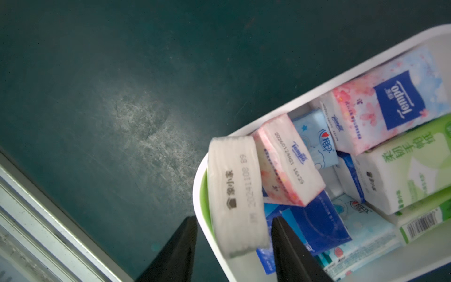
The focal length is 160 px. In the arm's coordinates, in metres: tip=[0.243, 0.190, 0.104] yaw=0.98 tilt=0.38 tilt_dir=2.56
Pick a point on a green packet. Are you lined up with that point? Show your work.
Green packet: pixel (234, 192)
Going straight down, the gripper lands at: (236, 230)
Error right in the image ≈ -0.002 m
Error up in the image ≈ 0.024 m
Image right, in the arm's axes = (cos(yaw), sin(yaw)) = (cos(0.98), sin(0.98)) = (0.557, 0.830)
Image up, in the arm's axes = (-sin(yaw), cos(yaw)) = (-0.830, 0.557)
Move = error right × image right + error up × image up = -0.002 × (0.557, 0.830) + 0.024 × (-0.830, 0.557) = (-0.021, 0.012) m
Target = tip + move = (0.243, 0.190) + (-0.021, 0.012) = (0.222, 0.202) m
Distance to move = √((-0.021)² + 0.012²) = 0.024 m
Lined up (within 0.02 m)? 0.024 ≥ 0.02, so no
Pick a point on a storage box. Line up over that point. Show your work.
Storage box: pixel (197, 192)
Going straight down, the gripper lands at: (236, 230)
Error right in the image ≈ -0.026 m
Error up in the image ≈ 0.014 m
Image right, in the arm's axes = (cos(yaw), sin(yaw)) = (cos(0.98), sin(0.98)) = (0.557, 0.830)
Image up, in the arm's axes = (-sin(yaw), cos(yaw)) = (-0.830, 0.557)
Move = error right × image right + error up × image up = -0.026 × (0.557, 0.830) + 0.014 × (-0.830, 0.557) = (-0.026, -0.014) m
Target = tip + move = (0.243, 0.190) + (-0.026, -0.014) = (0.217, 0.176) m
Distance to move = √((-0.026)² + (-0.014)²) = 0.030 m
Already lined up (within 0.02 m)? 0.030 ≥ 0.02, so no
